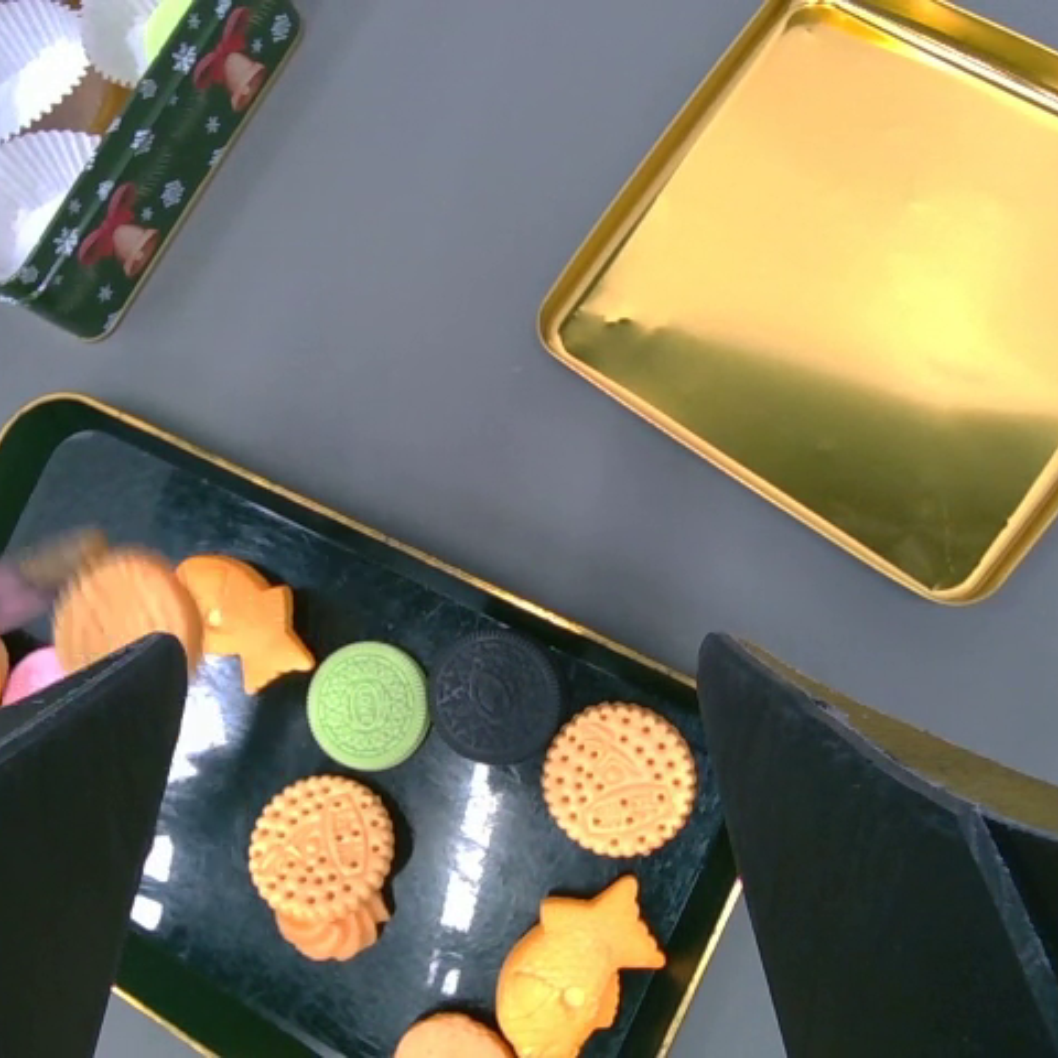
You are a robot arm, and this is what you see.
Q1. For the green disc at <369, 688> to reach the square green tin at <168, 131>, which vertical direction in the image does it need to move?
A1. up

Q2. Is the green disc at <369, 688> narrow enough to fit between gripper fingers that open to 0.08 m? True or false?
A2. True

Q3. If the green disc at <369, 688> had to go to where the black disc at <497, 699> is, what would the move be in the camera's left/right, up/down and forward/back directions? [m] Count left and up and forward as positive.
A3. -0.044, -0.001, -0.014

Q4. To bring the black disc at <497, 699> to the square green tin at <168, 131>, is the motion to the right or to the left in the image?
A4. left

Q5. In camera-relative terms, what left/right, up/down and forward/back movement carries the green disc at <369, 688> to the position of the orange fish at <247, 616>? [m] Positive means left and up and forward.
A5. 0.044, 0.024, 0.008

